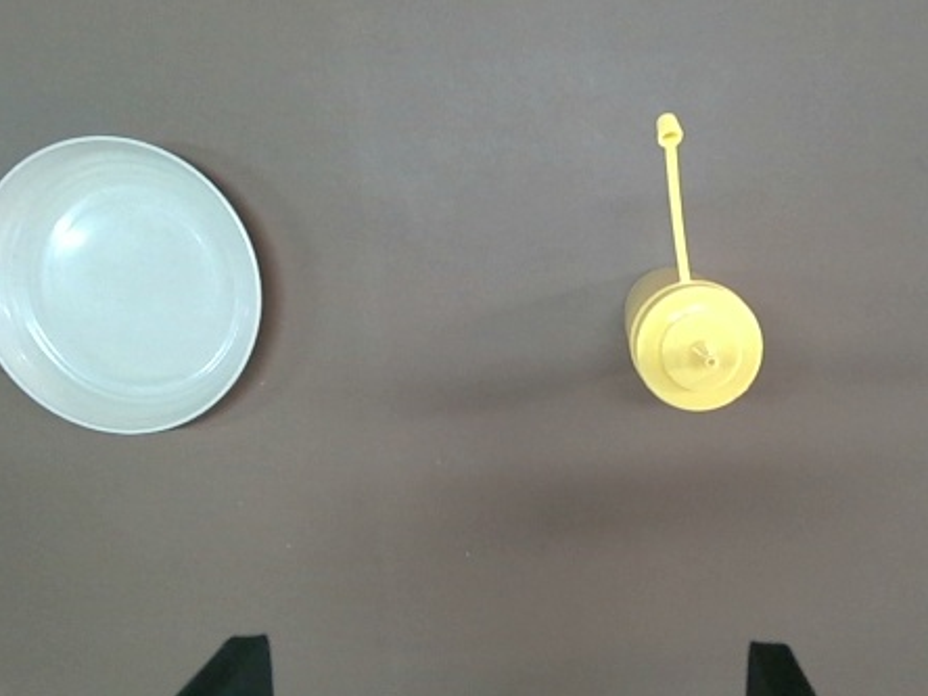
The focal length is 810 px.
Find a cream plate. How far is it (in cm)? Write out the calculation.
Pixel: (116, 289)
Endpoints: (31, 158), (200, 412)
Size in the image = sqrt((200 - 31)^2 + (412 - 158)^2) = 305 px
True size: about 19.8 cm
Distance from the camera = focal length * true size / size in the image = 810 * 19.8 / 305 = 52.6 cm
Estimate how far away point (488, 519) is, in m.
0.581
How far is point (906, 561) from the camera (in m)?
0.576
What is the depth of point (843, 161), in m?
0.529
